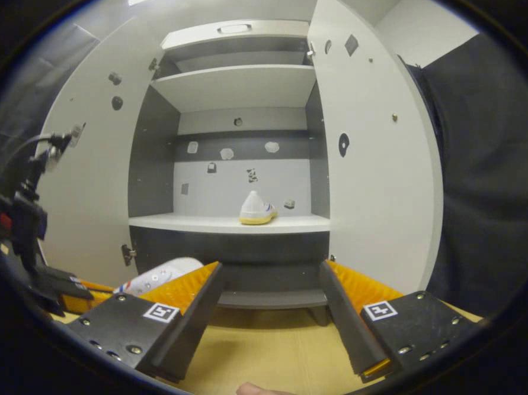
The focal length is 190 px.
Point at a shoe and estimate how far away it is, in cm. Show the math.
Position in the image: (258, 210)
Opposite edges: (243, 203), (267, 222)
Apparent size = √((267 - 243)² + (222 - 203)²) = 31 px
Actual size ≈ 6.8 cm
Depth = focal length × actual size / apparent size = 190 × 6.8 / 31 = 41.7 cm
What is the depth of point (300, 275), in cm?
47.0
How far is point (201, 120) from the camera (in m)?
0.66
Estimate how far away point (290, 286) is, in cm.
40.8
